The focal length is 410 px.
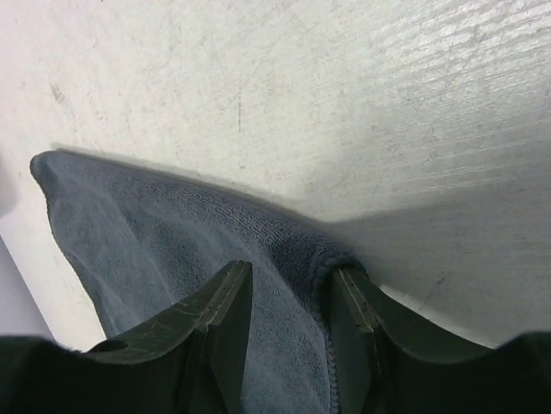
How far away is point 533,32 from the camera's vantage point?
3.52 inches

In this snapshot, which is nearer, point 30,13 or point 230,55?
point 230,55

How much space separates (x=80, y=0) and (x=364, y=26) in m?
0.17

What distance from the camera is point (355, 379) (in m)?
0.09

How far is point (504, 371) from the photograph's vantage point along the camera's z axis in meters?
0.03

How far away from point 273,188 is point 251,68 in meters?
0.05

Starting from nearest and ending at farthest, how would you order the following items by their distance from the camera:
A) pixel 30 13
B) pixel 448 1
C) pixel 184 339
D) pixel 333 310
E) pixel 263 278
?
pixel 184 339 → pixel 448 1 → pixel 333 310 → pixel 263 278 → pixel 30 13

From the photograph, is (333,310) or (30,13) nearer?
(333,310)

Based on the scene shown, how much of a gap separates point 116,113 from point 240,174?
0.10m

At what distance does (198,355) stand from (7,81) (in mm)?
373

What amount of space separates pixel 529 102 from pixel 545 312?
0.06 m

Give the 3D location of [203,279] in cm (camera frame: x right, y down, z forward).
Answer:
(-4.0, 4.1, 23.1)

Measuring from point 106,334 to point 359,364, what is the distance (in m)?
0.37

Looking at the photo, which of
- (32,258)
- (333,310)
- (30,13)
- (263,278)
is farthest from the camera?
(32,258)

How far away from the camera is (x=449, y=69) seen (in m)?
0.10

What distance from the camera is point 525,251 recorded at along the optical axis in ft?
0.35

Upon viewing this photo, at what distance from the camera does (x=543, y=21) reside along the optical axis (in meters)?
0.09

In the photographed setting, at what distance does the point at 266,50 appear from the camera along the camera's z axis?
0.14 meters

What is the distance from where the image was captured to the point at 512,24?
9.2 centimetres

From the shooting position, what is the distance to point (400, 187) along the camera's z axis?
12.7 cm

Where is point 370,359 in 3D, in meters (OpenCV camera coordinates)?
(0.017, 0.028, 0.073)

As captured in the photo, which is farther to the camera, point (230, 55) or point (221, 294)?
point (230, 55)

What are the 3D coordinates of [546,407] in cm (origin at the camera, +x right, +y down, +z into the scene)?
(2.0, 1.5, 2.9)
